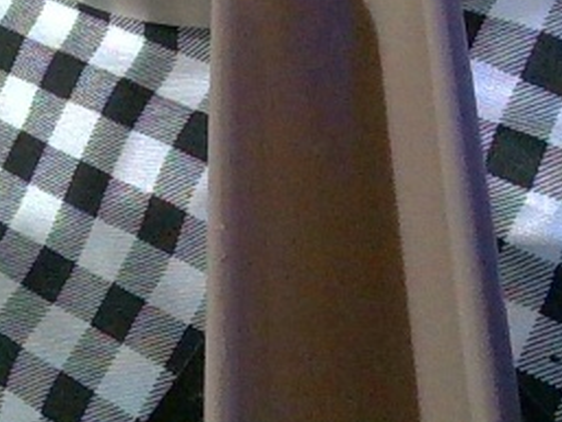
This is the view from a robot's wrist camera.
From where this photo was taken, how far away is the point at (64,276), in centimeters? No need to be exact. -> 19 centimeters
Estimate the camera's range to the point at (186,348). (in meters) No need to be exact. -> 0.17 meters
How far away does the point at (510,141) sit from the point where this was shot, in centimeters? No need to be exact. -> 16 centimeters
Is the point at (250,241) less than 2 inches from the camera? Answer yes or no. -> no
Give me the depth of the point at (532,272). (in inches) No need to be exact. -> 6 inches
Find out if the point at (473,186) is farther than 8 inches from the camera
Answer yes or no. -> no
